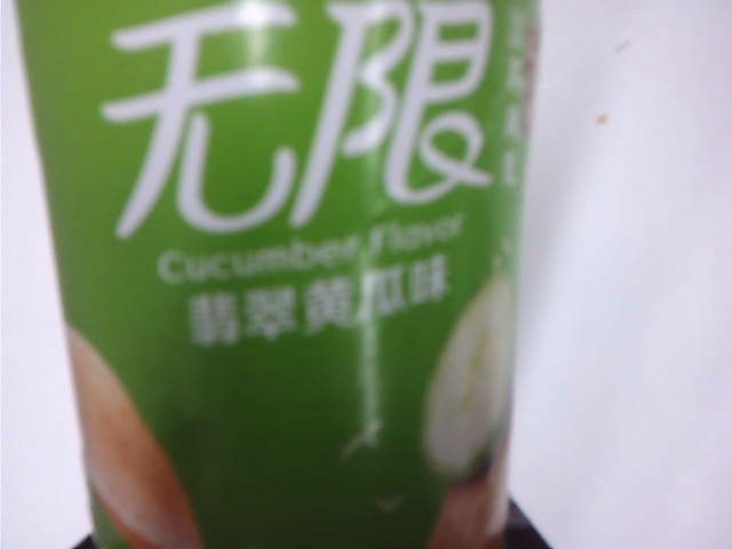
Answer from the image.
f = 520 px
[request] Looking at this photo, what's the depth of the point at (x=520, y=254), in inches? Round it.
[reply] About 7 in
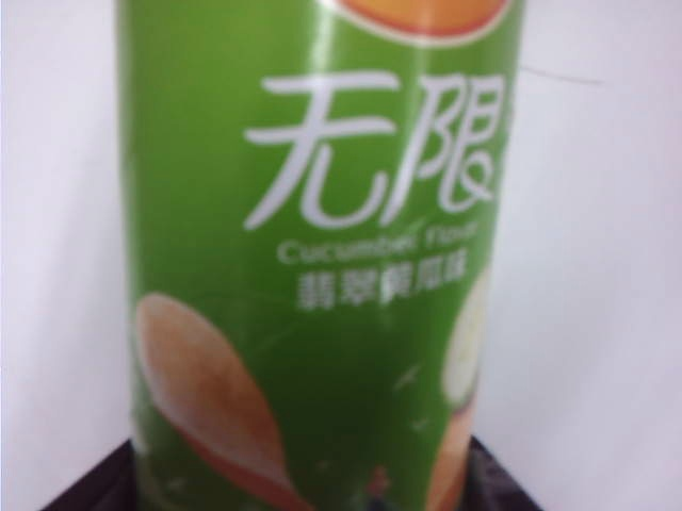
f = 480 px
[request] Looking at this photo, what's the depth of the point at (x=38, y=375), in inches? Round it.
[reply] About 5 in
